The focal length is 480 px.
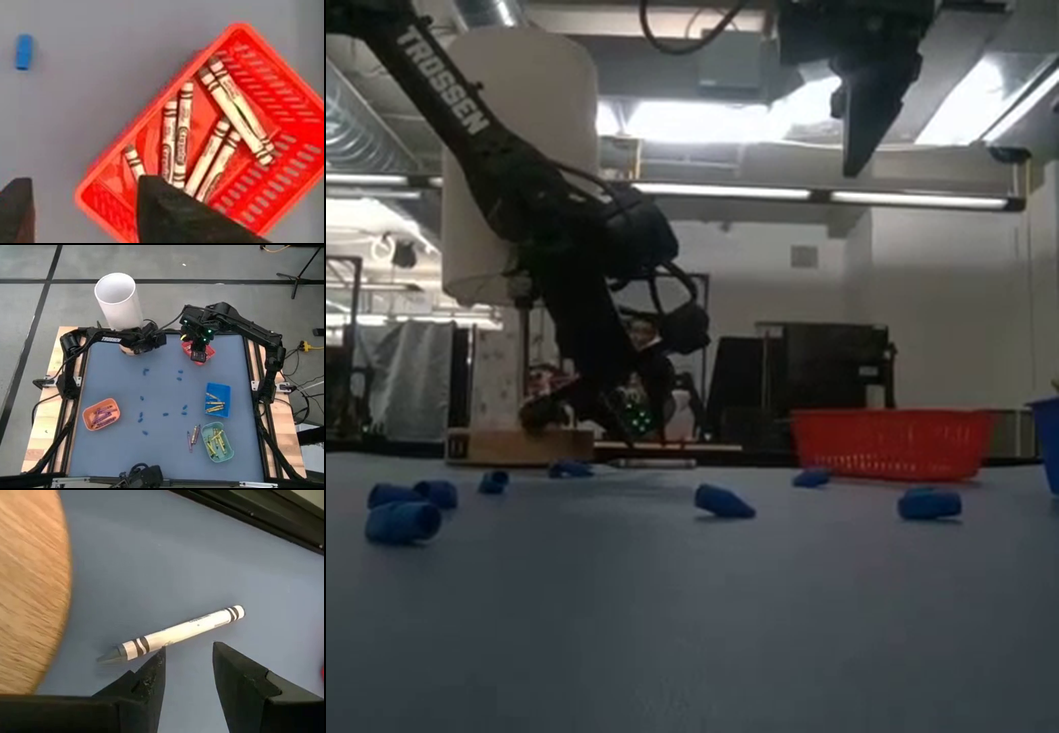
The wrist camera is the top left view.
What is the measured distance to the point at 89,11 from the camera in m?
0.340

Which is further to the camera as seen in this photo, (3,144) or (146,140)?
(146,140)

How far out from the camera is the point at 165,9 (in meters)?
0.356

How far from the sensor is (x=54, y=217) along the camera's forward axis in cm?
35.3

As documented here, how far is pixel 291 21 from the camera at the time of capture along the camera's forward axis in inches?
15.14

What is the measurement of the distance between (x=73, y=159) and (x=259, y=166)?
0.136 m

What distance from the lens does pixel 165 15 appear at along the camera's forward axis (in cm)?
35.6

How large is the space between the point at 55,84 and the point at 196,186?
0.129 metres

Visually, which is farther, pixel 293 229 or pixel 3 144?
pixel 293 229

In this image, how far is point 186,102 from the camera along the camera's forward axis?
36.1 centimetres

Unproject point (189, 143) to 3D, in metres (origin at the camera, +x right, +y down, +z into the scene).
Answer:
(0.018, 0.016, 0.374)

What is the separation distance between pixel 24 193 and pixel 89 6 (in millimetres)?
266

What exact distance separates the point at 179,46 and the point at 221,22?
3.5cm

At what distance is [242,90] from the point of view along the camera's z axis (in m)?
0.380

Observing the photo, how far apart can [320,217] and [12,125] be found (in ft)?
0.823

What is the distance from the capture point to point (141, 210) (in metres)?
0.102

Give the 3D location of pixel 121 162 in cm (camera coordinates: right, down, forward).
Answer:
(-3.1, 3.0, 36.0)

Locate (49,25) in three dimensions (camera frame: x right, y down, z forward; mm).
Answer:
(-79, -68, 333)

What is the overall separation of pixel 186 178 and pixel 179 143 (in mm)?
30

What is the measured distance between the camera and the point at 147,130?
0.363 meters

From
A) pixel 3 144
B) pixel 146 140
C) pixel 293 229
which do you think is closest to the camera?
pixel 3 144

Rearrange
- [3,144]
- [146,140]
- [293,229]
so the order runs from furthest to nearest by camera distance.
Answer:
1. [293,229]
2. [146,140]
3. [3,144]
